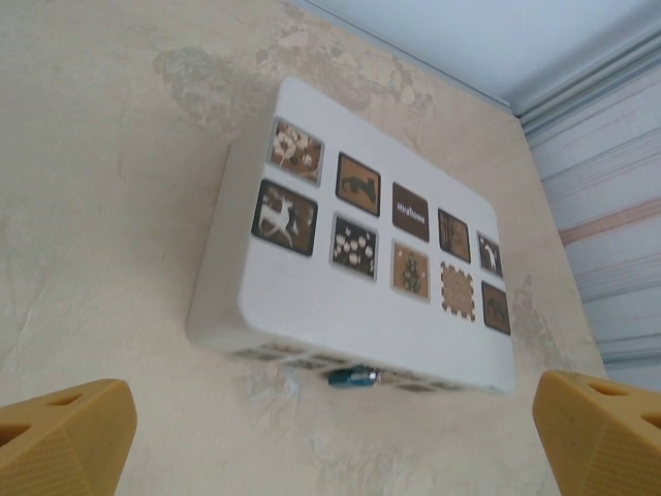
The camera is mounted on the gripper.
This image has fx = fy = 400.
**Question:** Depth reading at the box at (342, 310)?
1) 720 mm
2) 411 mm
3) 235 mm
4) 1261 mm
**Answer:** 3

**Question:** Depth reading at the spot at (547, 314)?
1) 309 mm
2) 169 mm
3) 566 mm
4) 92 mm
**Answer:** 3

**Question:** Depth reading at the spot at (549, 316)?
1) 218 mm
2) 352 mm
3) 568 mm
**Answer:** 3

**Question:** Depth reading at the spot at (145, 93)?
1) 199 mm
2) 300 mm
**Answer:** 2

